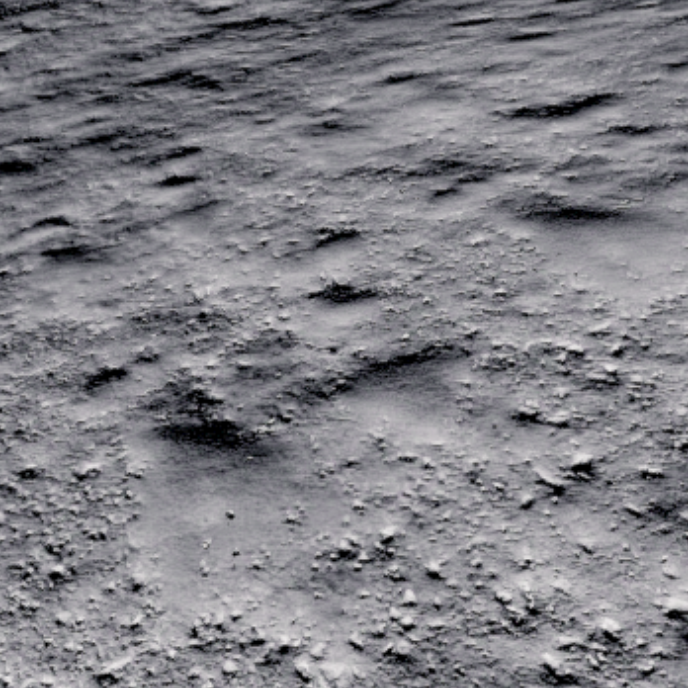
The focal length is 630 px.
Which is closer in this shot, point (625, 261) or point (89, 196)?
point (625, 261)

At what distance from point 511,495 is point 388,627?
1129mm

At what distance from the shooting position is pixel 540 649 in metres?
3.53

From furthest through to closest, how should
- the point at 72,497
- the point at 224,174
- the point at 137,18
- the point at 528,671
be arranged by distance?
the point at 137,18
the point at 224,174
the point at 72,497
the point at 528,671

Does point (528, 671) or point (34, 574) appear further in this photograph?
point (34, 574)

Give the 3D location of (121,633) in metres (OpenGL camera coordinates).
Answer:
(-1.36, -1.73, -3.86)

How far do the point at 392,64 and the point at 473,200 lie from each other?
5229 mm

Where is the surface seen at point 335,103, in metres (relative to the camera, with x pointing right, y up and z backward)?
(-0.18, 3.91, -9.96)

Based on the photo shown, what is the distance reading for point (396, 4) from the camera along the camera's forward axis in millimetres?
13758

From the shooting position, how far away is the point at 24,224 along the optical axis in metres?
8.60

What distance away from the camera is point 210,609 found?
3898mm

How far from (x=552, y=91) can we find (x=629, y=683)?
7518 millimetres

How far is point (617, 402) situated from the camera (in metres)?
4.64

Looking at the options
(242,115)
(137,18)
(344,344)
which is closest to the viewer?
(344,344)

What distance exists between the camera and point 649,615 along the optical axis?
11.8 feet

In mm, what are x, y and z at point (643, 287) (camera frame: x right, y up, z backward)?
(2389, 494, -5477)

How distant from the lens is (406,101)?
9460 mm

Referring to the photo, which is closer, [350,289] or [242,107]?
[350,289]

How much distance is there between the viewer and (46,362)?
19.7ft

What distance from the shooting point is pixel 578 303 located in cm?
545

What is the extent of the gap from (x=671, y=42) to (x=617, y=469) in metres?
7.75

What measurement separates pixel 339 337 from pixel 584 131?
4353 millimetres

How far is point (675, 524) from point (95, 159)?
31.1 ft
